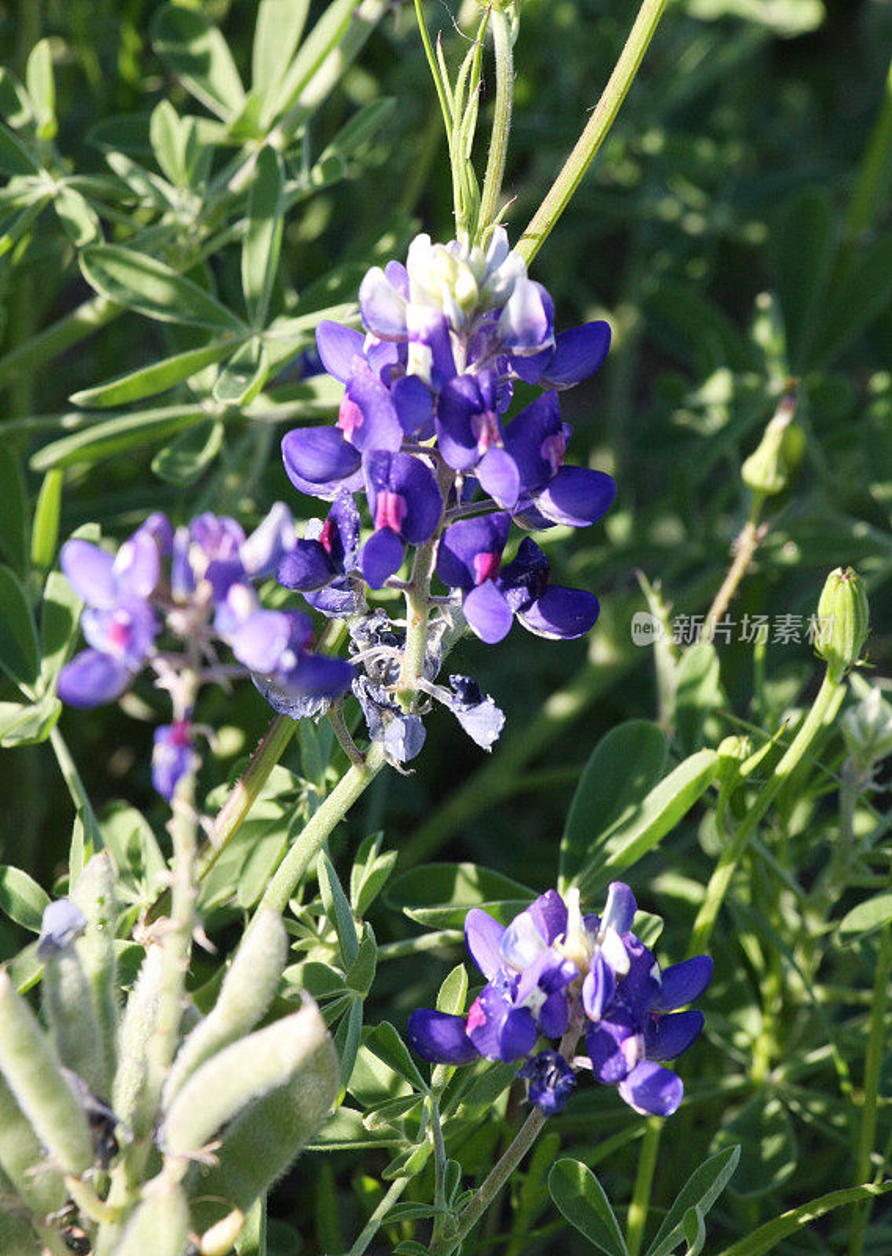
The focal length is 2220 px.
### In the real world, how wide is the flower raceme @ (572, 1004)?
Around 4.2cm across.

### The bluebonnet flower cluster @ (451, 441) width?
The bluebonnet flower cluster @ (451, 441): about 4.7cm.

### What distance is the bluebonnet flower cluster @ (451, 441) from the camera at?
30.9cm.

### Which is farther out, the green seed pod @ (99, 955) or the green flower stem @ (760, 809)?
The green flower stem sits farther back.

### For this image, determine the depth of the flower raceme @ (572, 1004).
Maybe 32.9cm.

